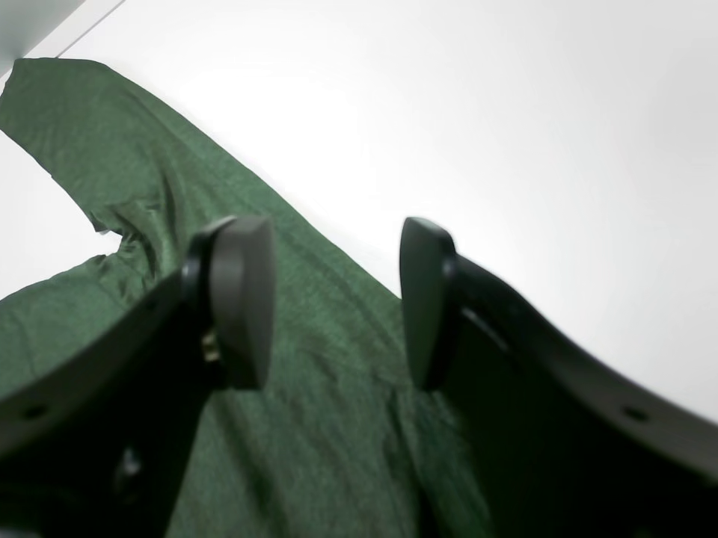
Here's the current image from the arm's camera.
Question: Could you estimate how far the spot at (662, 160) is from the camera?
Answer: 19.3 cm

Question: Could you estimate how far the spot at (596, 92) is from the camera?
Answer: 21.4 cm

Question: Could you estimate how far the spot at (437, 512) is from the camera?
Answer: 19.1 cm

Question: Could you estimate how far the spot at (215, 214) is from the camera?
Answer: 29.8 cm

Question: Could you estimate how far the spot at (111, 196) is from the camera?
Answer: 36.1 cm

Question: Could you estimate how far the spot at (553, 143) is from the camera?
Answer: 21.6 cm

